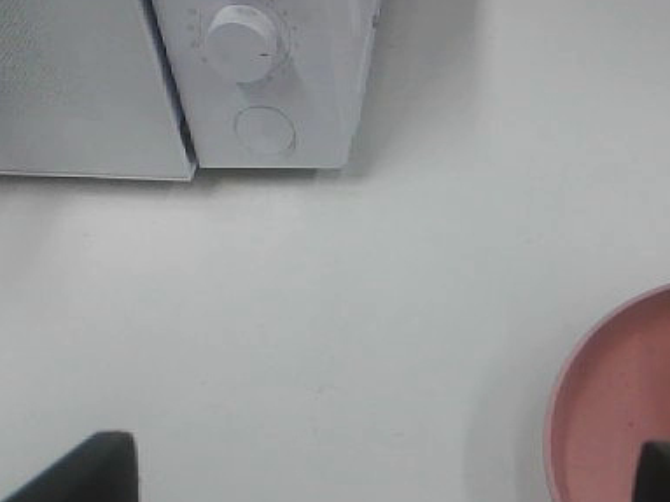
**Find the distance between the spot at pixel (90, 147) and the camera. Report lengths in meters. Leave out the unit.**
0.538

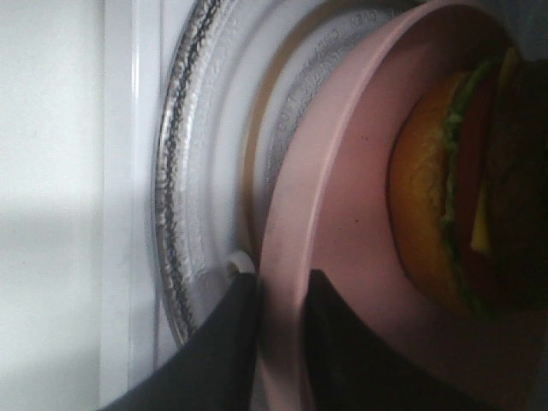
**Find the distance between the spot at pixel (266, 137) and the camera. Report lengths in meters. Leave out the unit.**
0.158

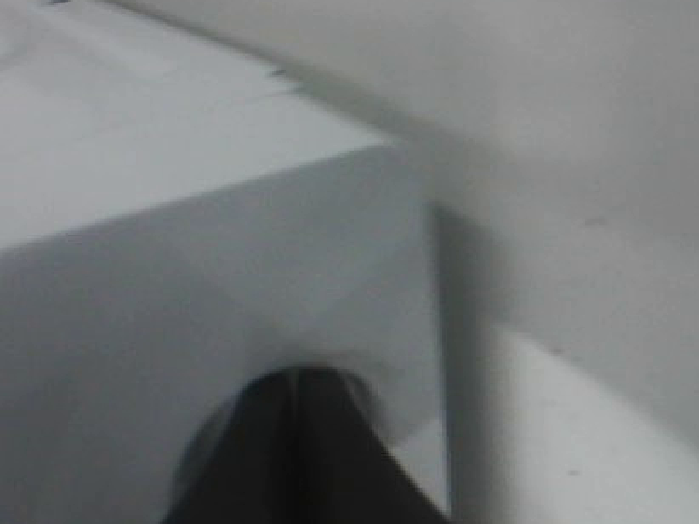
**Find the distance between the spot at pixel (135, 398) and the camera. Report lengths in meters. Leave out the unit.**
0.105

